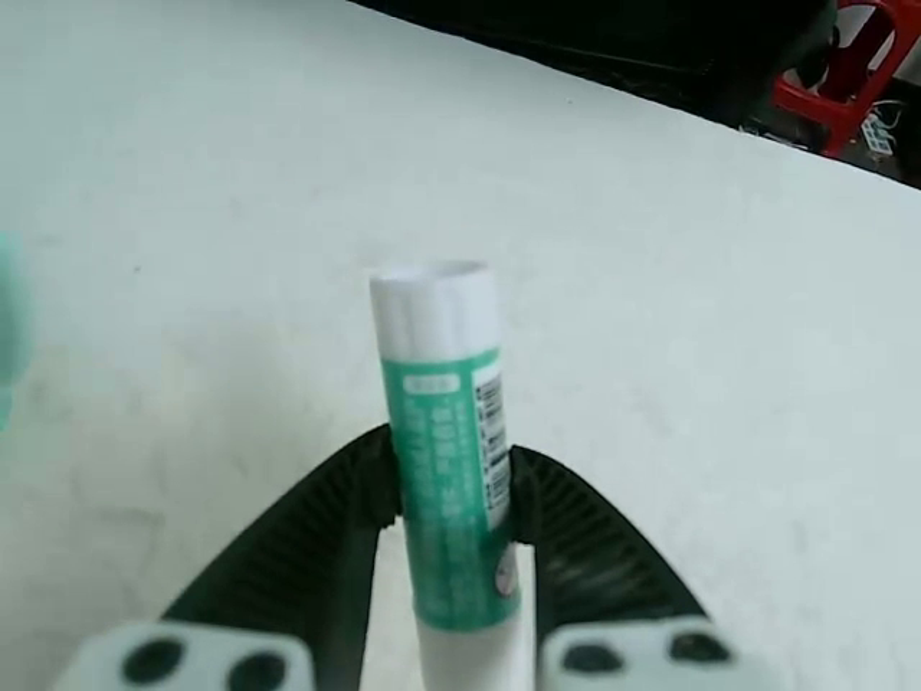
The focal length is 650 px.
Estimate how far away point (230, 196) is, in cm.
25.6
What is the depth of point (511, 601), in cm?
12.9
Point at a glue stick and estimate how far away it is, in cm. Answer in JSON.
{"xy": [436, 313], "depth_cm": 11.3}
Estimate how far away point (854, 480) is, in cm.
24.1
